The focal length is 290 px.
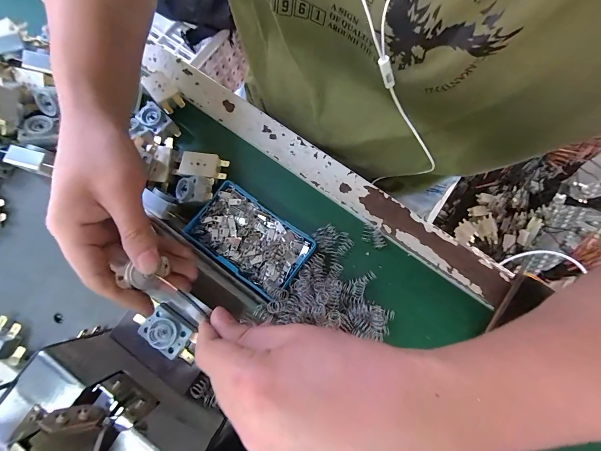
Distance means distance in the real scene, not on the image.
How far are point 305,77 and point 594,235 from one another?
810 mm

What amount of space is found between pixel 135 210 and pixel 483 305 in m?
0.319

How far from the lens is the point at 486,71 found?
19.3 cm

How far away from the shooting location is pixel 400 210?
0.308 m

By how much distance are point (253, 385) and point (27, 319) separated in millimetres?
262

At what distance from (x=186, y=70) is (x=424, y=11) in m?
0.279

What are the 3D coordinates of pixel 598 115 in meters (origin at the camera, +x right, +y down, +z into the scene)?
(0.178, -0.066, 0.171)

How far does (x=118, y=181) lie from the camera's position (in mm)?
184

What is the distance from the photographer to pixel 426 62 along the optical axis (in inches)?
8.07

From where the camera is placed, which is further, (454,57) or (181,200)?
(181,200)

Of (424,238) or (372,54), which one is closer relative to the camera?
(372,54)

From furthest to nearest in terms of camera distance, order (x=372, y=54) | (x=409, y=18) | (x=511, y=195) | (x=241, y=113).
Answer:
(x=511, y=195), (x=241, y=113), (x=372, y=54), (x=409, y=18)

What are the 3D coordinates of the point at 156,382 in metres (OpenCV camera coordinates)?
(-0.114, 0.124, 0.227)

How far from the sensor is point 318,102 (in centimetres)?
30.0

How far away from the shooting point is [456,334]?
27.7 centimetres

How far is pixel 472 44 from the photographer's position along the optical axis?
174 millimetres

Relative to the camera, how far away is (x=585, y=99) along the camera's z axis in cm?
17.0

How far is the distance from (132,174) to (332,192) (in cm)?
19.1

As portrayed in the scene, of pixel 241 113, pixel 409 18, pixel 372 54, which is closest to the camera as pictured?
pixel 409 18

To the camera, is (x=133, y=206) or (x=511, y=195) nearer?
(x=133, y=206)

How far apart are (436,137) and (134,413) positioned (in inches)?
12.91

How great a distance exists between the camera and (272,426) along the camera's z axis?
0.131m

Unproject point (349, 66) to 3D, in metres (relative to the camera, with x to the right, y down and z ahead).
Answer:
(0.044, -0.143, 0.257)
